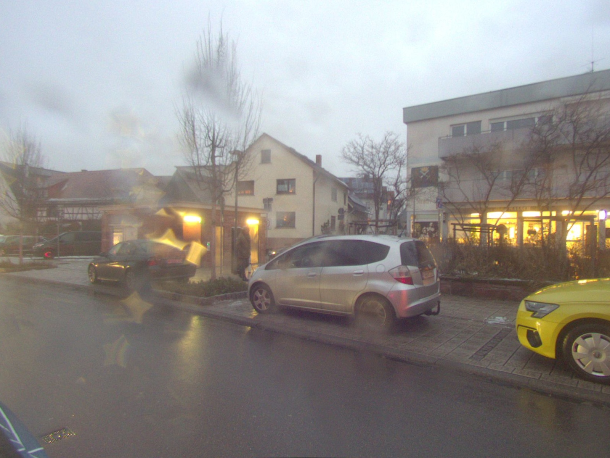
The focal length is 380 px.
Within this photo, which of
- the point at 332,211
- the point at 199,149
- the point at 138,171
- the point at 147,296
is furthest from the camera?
the point at 138,171

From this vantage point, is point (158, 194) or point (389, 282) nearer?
point (389, 282)

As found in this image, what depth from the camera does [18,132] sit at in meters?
18.1

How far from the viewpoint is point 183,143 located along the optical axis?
10.2m

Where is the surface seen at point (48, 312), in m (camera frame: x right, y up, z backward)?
(-5.37, -1.69, -7.99)

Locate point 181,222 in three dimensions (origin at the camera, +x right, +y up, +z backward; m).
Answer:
(-5.50, 0.28, -16.98)

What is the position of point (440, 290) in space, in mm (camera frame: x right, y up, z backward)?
(2251, -985, -6307)

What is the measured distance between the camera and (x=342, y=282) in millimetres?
6248

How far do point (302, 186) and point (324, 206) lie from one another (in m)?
3.85

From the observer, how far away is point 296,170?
30941mm

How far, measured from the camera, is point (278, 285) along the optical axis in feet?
23.5

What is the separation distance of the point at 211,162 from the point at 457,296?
681 centimetres

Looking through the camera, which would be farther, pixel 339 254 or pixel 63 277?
pixel 63 277

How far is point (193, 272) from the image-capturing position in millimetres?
10987

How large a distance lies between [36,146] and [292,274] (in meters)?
18.2

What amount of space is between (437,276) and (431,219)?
817 inches

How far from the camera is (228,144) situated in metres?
9.20

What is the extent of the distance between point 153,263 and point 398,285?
286 inches

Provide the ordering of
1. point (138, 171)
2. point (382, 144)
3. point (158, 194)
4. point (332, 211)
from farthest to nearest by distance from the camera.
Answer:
1. point (138, 171)
2. point (158, 194)
3. point (332, 211)
4. point (382, 144)

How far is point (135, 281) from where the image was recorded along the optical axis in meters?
10.5

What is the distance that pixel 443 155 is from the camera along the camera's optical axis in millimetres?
24008

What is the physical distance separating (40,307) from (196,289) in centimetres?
336
